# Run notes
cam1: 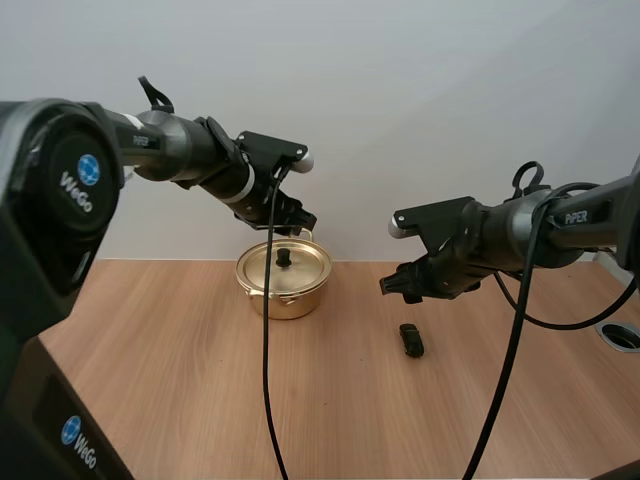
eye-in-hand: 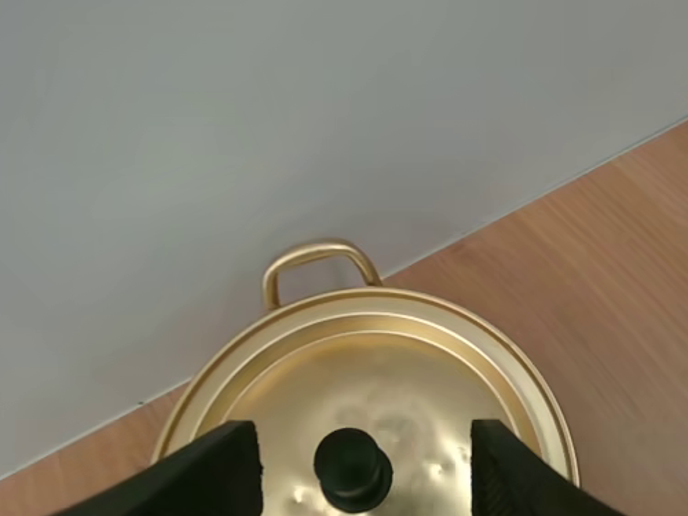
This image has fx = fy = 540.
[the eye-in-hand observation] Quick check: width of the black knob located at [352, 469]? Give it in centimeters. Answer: 2.6 cm
